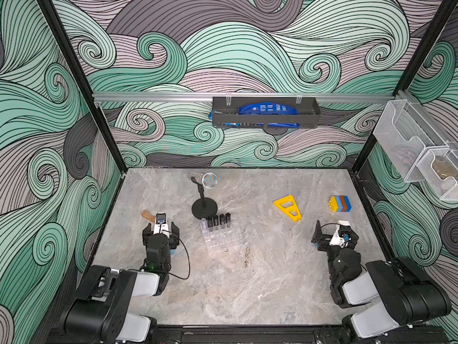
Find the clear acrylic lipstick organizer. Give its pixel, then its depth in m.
(216, 237), 0.956 m
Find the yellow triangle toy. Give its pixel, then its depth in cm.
(288, 210), 105.7 cm
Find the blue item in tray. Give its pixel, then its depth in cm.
(266, 107), 94.5 cm
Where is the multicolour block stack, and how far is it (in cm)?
(336, 203), 107.1 cm
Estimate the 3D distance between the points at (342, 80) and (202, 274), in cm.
90.0
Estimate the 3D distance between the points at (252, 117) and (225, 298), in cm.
65.2
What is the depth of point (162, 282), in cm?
68.8
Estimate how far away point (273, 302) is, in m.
0.831
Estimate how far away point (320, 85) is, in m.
0.960
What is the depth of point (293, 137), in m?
1.148
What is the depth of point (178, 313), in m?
0.808
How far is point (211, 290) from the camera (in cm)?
85.6
